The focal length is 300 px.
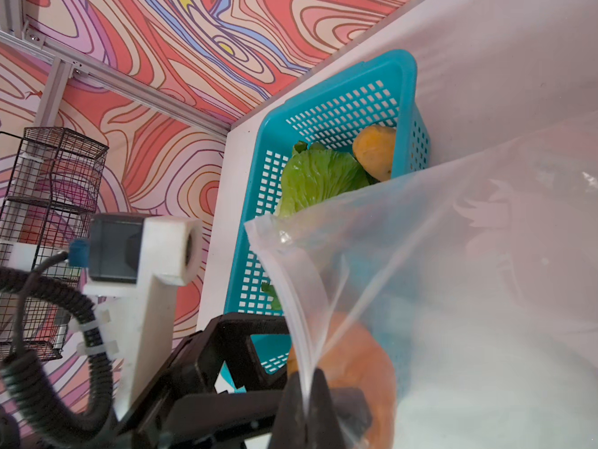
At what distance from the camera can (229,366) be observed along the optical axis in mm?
207

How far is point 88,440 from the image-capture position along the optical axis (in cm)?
13.2

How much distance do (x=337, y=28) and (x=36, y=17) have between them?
0.586 m

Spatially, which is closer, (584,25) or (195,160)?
(584,25)

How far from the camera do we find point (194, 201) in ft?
2.691

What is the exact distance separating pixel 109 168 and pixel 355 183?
0.610 m

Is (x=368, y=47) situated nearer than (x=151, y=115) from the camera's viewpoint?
Yes

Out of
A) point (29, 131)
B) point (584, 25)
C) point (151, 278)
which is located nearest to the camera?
point (151, 278)

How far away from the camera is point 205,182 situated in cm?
84.5

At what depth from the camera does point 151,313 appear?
14.9 centimetres

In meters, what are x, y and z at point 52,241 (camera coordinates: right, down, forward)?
(-0.480, 0.029, 0.599)

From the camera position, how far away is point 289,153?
1.536ft

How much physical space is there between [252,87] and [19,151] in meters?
0.471

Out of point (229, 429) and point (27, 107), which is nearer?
point (229, 429)

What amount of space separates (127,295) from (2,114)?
0.714m

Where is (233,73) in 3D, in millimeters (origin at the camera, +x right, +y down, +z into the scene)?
(-144, -314, 658)

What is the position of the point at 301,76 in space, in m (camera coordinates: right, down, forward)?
(0.005, -0.298, 0.633)

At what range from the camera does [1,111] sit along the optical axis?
59.6 centimetres

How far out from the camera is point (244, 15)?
20.35 inches

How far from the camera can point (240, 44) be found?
579 mm

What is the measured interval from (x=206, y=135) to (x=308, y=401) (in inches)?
34.06

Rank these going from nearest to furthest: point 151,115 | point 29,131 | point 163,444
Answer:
point 163,444
point 29,131
point 151,115

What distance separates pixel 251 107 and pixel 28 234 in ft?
1.722
